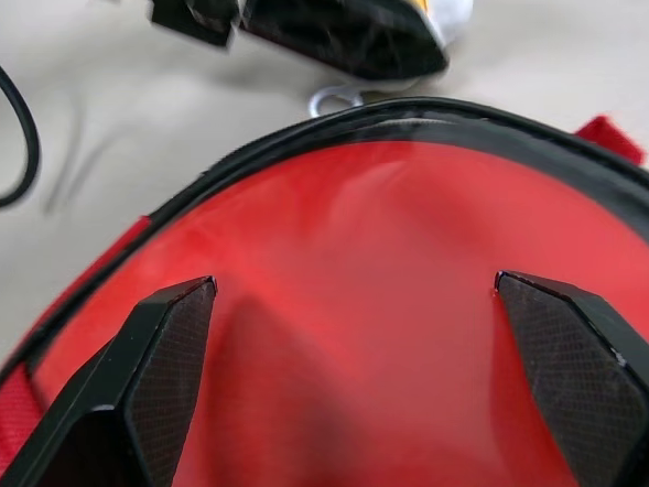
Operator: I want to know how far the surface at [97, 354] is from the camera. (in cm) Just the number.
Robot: 6.8
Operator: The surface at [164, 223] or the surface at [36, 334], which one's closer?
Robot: surface at [36, 334]
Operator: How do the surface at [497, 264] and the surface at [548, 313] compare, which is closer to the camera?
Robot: surface at [548, 313]
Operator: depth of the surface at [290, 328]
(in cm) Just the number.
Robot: 10.4
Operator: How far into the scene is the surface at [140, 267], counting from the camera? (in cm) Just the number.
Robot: 12.2
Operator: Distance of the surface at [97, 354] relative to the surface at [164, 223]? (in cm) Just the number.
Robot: 7.2
